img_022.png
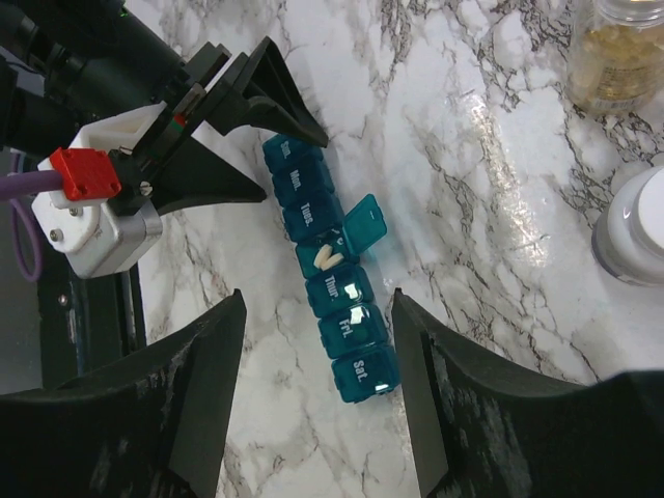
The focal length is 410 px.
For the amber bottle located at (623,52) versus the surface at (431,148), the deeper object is the surface at (431,148).
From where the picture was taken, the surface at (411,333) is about 4.4 inches away.
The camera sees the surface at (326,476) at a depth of 11.3 inches.
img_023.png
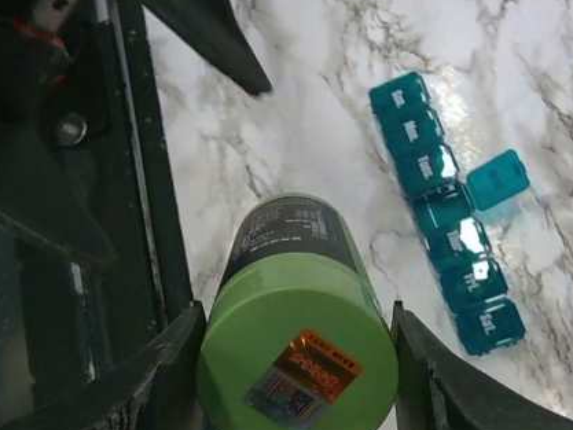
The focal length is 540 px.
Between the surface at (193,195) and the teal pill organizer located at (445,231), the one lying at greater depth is the surface at (193,195).
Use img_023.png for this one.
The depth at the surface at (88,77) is 19.9 inches.
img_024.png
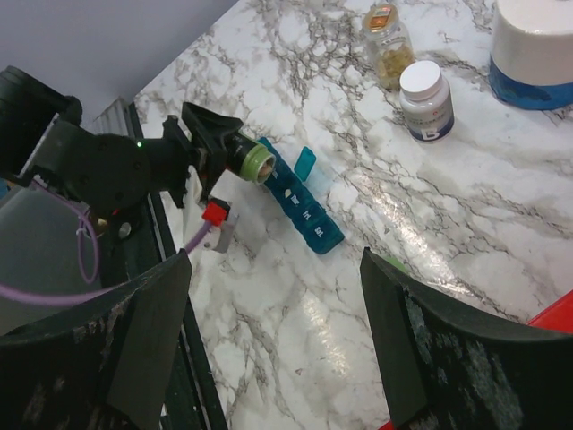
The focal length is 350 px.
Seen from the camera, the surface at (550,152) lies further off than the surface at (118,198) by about 3.1 inches.
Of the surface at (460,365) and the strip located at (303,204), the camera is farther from the strip located at (303,204).
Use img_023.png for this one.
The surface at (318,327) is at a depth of 4.9 inches.
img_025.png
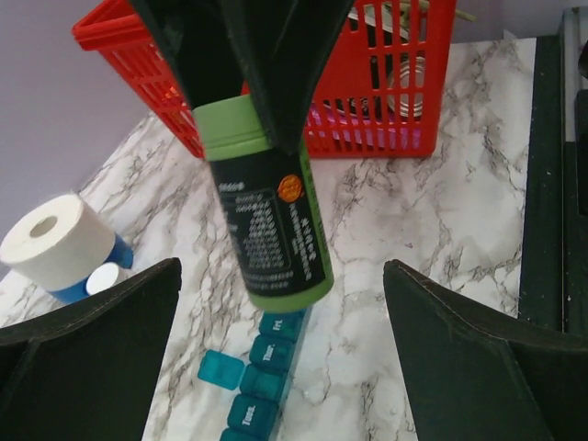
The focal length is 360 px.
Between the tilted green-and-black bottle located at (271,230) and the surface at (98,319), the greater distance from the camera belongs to the tilted green-and-black bottle located at (271,230).
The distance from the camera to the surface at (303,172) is 6.8 inches.
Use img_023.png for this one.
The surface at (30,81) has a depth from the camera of 8.5 inches.
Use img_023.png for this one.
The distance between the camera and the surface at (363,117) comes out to 16.5 inches.
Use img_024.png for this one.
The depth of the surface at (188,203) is 14.6 inches.
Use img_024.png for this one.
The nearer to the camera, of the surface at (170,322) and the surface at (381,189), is the surface at (170,322).
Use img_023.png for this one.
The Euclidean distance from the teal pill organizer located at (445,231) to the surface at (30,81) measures 10.0 inches.
